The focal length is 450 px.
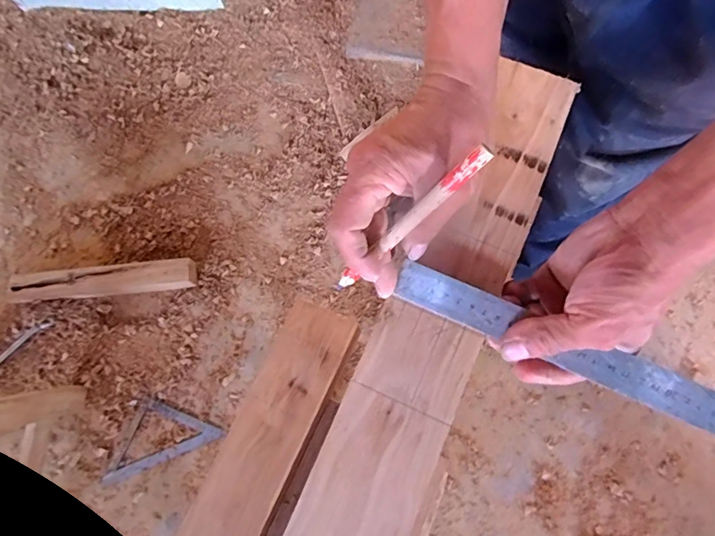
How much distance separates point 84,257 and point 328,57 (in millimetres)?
833

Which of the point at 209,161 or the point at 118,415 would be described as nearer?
the point at 118,415

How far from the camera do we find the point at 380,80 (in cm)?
121.7

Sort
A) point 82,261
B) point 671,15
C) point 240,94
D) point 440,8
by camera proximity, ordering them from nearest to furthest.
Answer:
point 440,8 → point 671,15 → point 82,261 → point 240,94

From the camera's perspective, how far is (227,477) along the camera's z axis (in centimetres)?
46.8

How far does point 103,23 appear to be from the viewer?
1.287 meters

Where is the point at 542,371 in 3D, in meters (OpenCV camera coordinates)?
(0.130, 0.073, 0.318)

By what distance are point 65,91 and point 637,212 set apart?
1463 mm

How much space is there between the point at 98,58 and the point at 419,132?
1.351 meters

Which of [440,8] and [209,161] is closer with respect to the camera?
[440,8]

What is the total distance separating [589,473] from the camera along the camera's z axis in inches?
39.24

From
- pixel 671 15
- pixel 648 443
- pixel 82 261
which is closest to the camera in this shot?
pixel 671 15

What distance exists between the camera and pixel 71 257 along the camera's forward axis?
3.723ft

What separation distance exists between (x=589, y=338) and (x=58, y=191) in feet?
4.361

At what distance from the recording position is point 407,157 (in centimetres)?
27.5

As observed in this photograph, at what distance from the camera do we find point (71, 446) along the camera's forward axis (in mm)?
1019

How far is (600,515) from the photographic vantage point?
980mm

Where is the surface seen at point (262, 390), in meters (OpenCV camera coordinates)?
(-0.103, 0.133, 0.491)

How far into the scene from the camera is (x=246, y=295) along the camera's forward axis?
110.8 centimetres

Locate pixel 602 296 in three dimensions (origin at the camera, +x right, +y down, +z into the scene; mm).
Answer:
(149, 17, 275)

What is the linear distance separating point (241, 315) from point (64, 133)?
2.354ft

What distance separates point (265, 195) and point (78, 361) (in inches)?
23.33
